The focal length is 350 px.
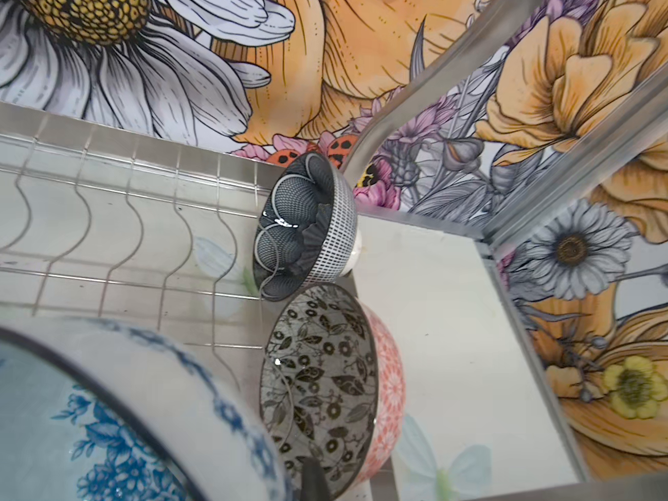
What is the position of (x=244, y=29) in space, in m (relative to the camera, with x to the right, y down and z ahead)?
(-0.082, -0.182, 0.315)

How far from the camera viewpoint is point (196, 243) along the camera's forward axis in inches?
10.88

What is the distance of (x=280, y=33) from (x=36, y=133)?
225 millimetres

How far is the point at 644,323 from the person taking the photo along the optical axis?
42.9cm

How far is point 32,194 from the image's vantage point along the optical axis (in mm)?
236

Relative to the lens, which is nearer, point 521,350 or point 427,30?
point 427,30

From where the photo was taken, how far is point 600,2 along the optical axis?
0.370 m

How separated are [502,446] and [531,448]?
0.038 metres

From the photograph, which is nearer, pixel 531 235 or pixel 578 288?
pixel 578 288

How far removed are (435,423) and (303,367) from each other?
15.5 centimetres

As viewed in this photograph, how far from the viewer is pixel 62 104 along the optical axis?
1.065 feet

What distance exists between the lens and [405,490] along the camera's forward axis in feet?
0.911

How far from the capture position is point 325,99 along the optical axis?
381 millimetres

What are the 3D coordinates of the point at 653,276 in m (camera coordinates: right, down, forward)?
(0.344, 0.030, 0.431)

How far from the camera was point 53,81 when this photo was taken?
12.12 inches

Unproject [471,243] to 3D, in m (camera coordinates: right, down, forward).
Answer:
(0.190, -0.006, 0.526)

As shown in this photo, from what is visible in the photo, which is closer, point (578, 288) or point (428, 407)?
point (428, 407)

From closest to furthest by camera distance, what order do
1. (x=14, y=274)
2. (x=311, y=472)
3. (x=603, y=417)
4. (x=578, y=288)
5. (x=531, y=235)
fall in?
(x=311, y=472) < (x=14, y=274) < (x=603, y=417) < (x=578, y=288) < (x=531, y=235)

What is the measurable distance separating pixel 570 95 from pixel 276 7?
1.102 feet

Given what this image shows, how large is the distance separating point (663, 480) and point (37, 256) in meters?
0.324

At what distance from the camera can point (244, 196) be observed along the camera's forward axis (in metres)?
0.332

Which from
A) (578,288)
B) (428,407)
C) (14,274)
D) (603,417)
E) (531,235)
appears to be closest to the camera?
(14,274)

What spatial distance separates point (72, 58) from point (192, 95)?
10.7 cm
